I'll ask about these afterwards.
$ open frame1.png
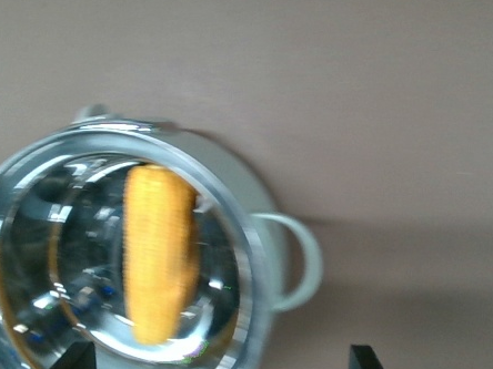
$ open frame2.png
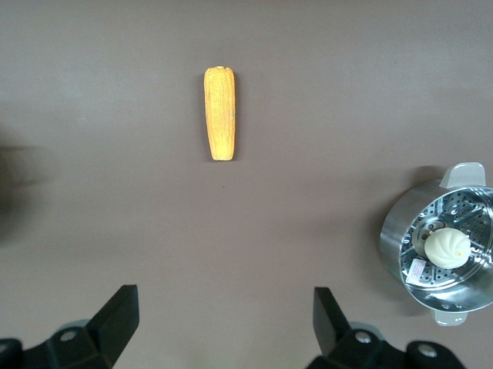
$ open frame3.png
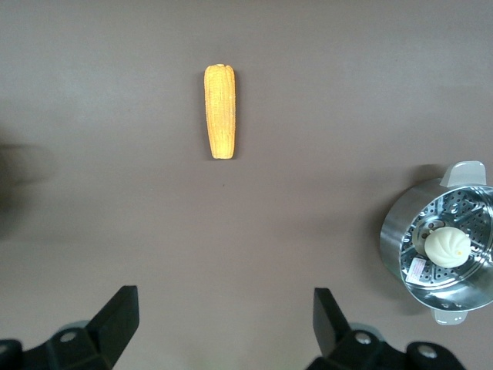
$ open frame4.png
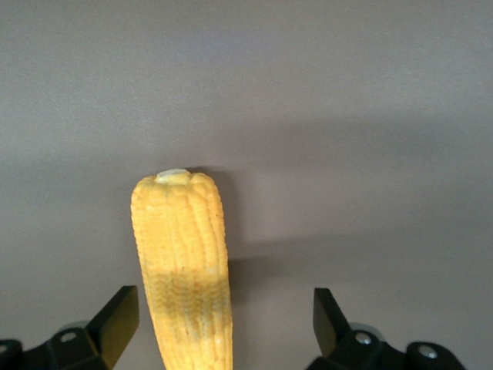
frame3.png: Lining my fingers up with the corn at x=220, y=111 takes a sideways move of 3.2 centimeters left.
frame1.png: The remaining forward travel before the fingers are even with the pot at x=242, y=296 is 13.0 centimeters.
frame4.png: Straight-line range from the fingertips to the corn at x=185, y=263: 3.2 centimeters.
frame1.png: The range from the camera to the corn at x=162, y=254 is 35.4 centimeters.
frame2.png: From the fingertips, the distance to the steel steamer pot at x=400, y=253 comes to 44.7 centimeters.
